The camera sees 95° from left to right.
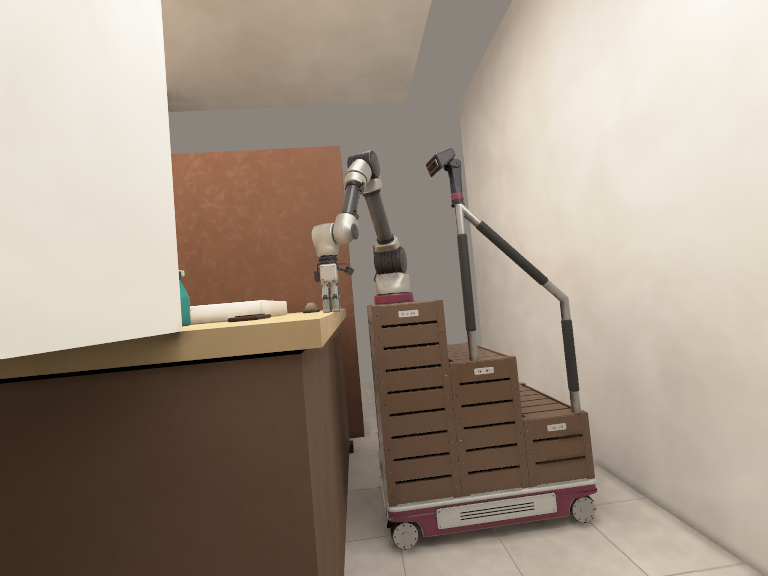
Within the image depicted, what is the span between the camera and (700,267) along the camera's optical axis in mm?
1098

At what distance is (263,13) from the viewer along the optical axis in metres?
2.009

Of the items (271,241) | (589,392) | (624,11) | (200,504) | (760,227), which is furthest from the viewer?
(271,241)

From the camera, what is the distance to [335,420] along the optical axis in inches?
48.32

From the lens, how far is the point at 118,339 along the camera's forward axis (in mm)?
431

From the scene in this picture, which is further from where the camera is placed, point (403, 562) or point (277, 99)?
point (277, 99)

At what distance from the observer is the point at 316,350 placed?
33.61 inches

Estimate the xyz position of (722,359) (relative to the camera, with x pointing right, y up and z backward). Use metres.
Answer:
(1.022, -0.216, -1.055)

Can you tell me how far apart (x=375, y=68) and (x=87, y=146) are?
2.614 metres

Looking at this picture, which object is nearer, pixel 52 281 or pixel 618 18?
pixel 52 281

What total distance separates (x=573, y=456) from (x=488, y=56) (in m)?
2.561

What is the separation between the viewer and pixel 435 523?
1.214 metres

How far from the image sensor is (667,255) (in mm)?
1209

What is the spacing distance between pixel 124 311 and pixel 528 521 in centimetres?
141.1

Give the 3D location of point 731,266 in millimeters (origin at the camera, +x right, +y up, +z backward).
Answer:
(1002, 62, -1008)

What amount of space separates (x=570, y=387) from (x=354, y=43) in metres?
2.390

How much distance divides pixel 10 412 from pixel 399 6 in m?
2.465

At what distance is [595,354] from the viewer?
1622mm

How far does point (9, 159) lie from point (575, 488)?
162.8cm

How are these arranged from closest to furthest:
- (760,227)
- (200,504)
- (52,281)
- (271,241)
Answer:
(52,281), (200,504), (760,227), (271,241)

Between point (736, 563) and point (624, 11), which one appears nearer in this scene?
point (736, 563)

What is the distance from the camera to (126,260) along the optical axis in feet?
1.507

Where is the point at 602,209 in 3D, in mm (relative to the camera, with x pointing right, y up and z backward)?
(937, 337, -1499)
